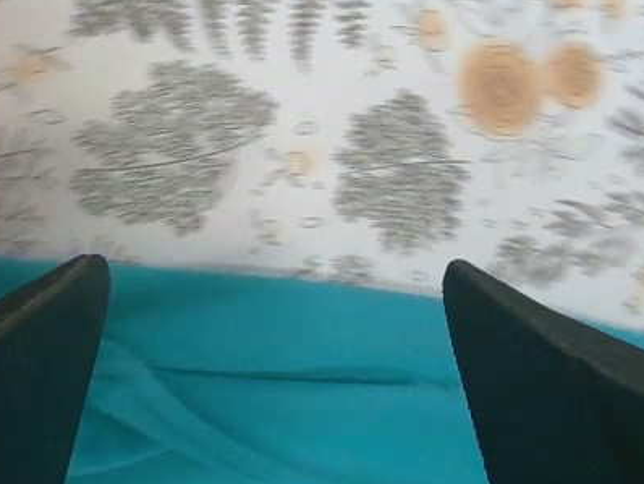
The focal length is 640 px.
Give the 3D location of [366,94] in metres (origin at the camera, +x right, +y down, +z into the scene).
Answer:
(0.017, -0.057, 0.242)

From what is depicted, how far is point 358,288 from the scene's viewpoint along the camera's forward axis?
0.240m

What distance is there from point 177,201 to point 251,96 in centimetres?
4.6

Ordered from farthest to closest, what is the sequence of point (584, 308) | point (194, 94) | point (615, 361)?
1. point (584, 308)
2. point (194, 94)
3. point (615, 361)

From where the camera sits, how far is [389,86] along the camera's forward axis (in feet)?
0.808

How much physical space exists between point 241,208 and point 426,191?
77 millimetres

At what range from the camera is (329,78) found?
0.236 metres

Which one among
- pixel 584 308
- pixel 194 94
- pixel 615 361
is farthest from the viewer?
pixel 584 308

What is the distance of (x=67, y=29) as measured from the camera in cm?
19.7

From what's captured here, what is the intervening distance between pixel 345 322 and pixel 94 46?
13.0cm

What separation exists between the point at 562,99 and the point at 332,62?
11.1 cm

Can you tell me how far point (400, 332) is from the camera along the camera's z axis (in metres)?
0.244

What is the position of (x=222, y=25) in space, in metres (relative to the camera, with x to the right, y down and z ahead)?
(-0.035, -0.077, 0.218)

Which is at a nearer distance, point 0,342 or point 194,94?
point 0,342

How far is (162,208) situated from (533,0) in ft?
0.594

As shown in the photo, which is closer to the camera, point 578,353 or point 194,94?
point 578,353

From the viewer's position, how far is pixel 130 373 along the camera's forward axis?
0.208 meters

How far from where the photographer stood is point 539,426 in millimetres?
99

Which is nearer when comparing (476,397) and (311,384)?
(476,397)

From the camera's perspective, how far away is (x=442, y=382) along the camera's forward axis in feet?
0.839

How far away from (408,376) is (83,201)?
0.135 m

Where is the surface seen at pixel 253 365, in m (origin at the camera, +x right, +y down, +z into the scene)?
(-0.024, 0.043, 0.226)

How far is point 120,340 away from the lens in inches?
8.23
